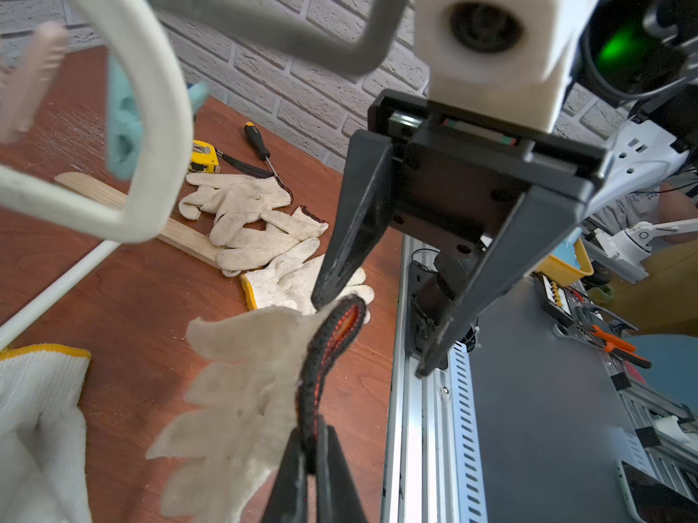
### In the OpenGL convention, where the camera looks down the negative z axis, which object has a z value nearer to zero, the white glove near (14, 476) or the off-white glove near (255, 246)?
the white glove

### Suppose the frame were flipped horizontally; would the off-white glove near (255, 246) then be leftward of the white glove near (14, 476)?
yes

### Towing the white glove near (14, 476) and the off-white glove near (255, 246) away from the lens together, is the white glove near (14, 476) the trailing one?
yes

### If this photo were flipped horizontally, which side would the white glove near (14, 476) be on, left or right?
right

